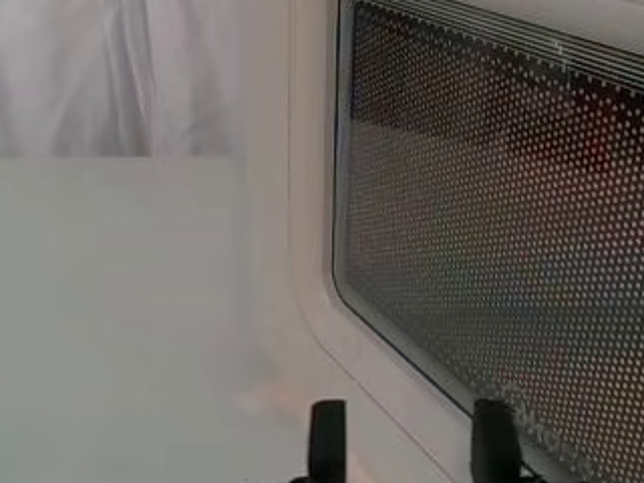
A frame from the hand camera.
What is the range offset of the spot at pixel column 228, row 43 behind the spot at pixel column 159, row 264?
About 7.0in.

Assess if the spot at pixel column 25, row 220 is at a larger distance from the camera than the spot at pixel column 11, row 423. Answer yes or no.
Yes.

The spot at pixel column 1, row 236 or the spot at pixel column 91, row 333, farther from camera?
The spot at pixel column 1, row 236.

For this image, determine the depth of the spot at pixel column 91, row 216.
About 21.2in.

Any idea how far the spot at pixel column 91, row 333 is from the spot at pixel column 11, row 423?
About 2.8in.

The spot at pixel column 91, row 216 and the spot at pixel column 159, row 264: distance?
About 3.4in.

